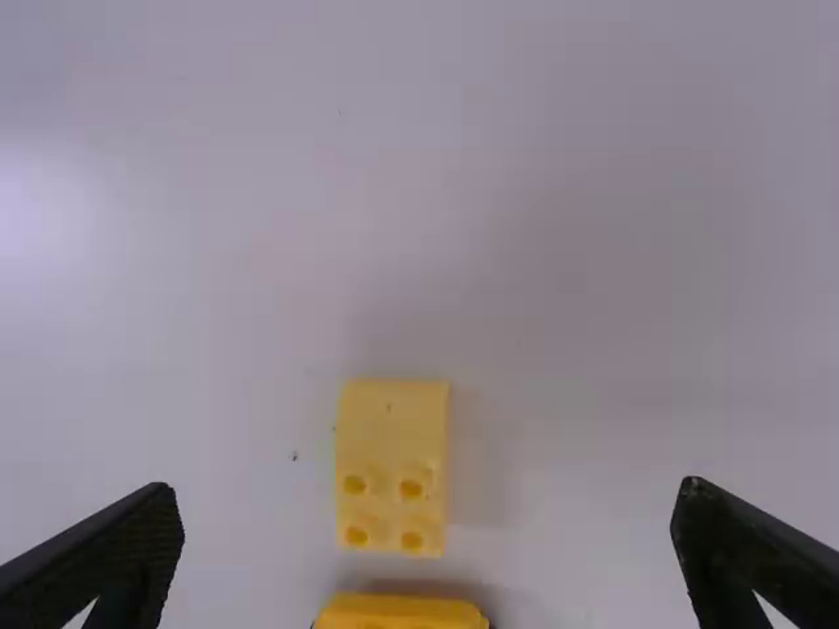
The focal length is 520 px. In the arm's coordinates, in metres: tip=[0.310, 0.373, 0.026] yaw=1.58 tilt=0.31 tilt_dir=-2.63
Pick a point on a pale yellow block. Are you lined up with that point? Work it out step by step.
Pale yellow block: at (391, 459)
Where the gripper would land: (449, 423)
Gap right in the image: about -0.015 m
Gap up in the image: about -0.009 m
Image right, in the arm's axes = (cos(yaw), sin(yaw)) = (cos(1.58), sin(1.58)) = (-0.009, 1.000)
Image up, in the arm's axes = (-sin(yaw), cos(yaw)) = (-1.000, -0.009)
Move = gap right * image right + gap up * image up = -0.015 * (-0.009, 1.000) + (-0.009) * (-1.000, -0.009) = (0.009, -0.015) m
New position = tip + move = (0.310, 0.373) + (0.009, -0.015) = (0.319, 0.358) m
Length of the move = sqrt(0.009^2 + (-0.015)^2) = 0.017 m
Lined up (within 0.02 m)? 0.017 < 0.02, so yes
